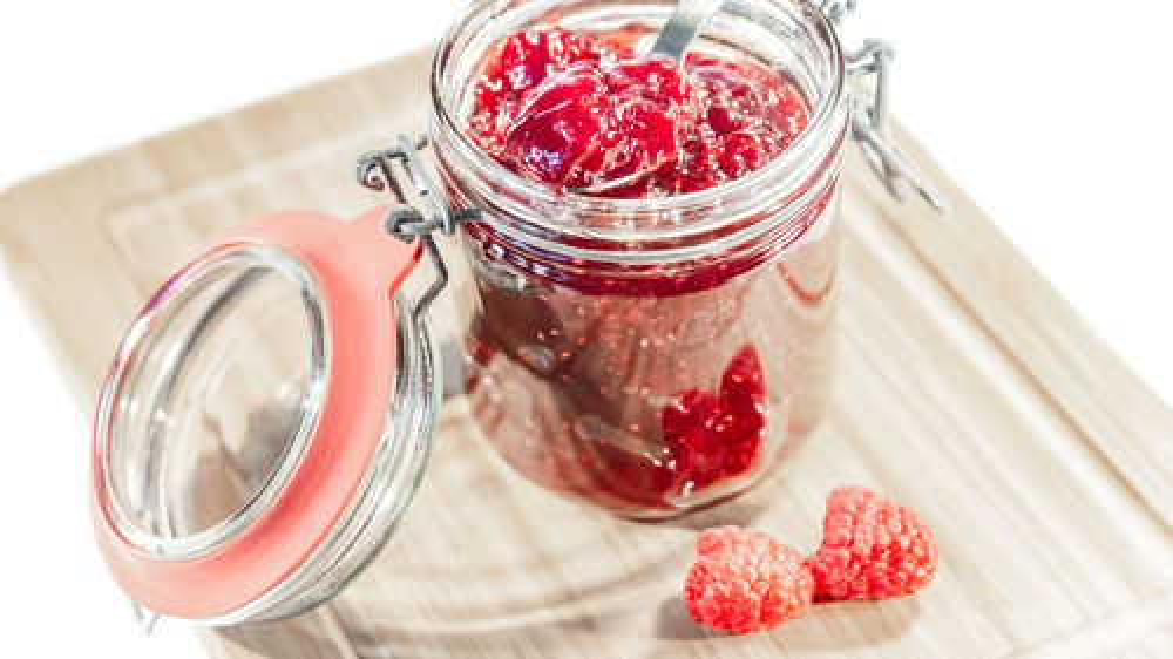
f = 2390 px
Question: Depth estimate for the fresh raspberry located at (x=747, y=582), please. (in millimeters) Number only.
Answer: 465

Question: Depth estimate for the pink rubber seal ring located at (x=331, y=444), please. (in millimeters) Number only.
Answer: 446

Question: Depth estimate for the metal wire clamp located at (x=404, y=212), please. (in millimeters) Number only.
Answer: 449

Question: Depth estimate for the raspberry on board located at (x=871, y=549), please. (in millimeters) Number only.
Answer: 469

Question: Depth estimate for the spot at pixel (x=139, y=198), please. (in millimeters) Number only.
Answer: 559

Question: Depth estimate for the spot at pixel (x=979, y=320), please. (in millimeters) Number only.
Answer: 526

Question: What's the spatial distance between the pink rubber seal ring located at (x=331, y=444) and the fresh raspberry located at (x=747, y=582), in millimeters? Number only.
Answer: 86

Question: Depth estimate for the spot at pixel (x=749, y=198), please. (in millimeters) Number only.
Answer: 431

